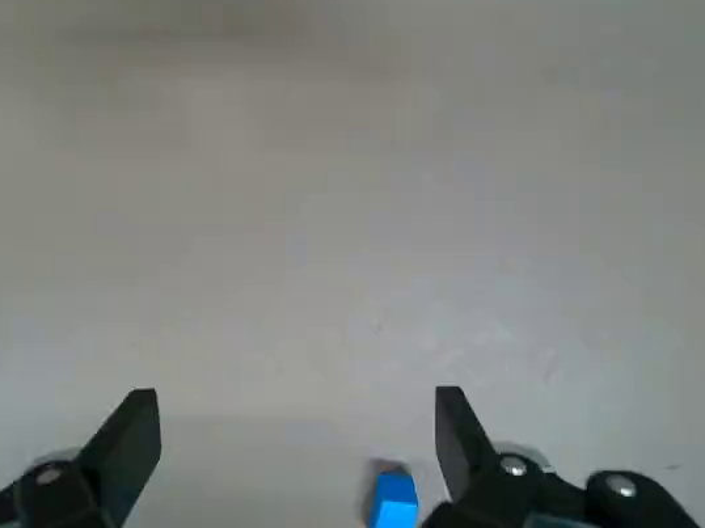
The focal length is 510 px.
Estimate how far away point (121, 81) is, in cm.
22.5
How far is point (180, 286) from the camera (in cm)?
25.0
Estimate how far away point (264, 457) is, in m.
0.277
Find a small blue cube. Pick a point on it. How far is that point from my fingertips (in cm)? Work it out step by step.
Where the fingertips would meet: pixel (301, 393), depth ≈ 15.6 cm
Small blue cube: pixel (396, 498), depth ≈ 26.5 cm
Ahead = object depth − fingertip depth = 26.5 − 15.6 = 10.9 cm
Right of the fingertips ≈ 4.4 cm
Down from the fingertips ≈ 9.4 cm
Total distance = √(ahead² + right² + down²) = √(10.9² + 4.4² + 9.4²) = 15.1 cm
